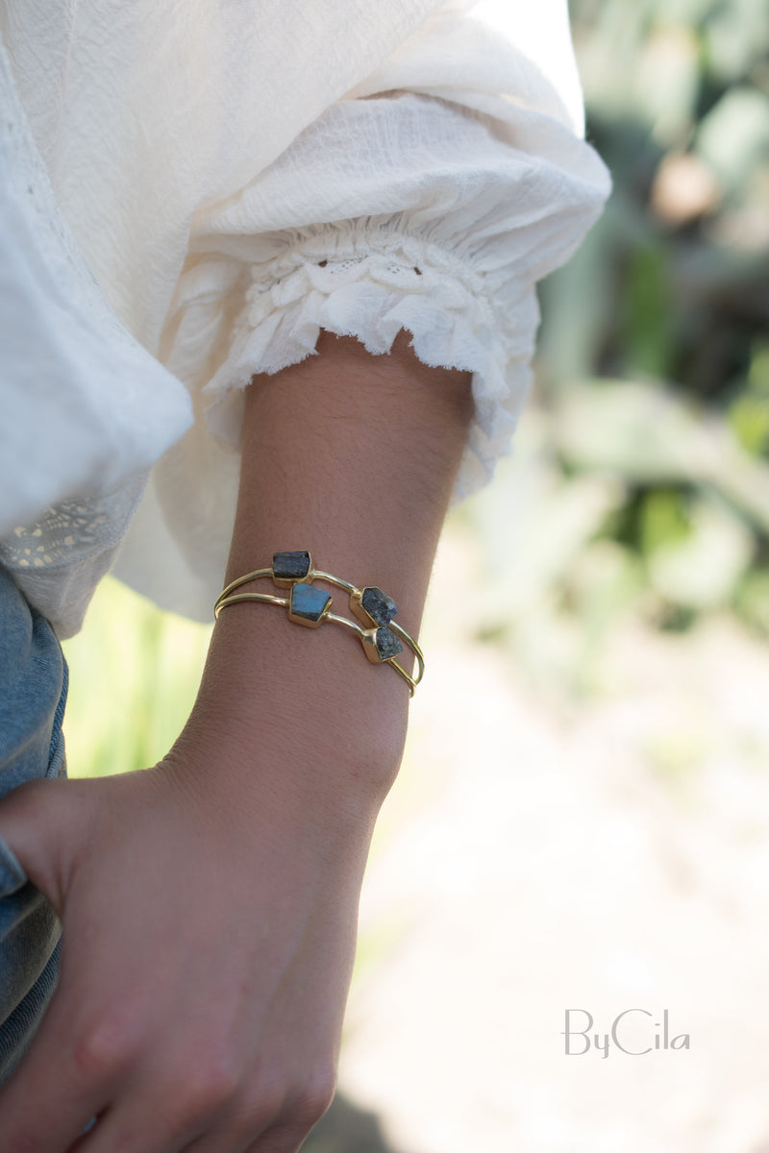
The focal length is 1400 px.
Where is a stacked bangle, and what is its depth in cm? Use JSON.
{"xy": [319, 609], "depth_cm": 39.0}
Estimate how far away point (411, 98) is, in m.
0.429
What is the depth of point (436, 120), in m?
0.432
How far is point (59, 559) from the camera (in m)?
0.376
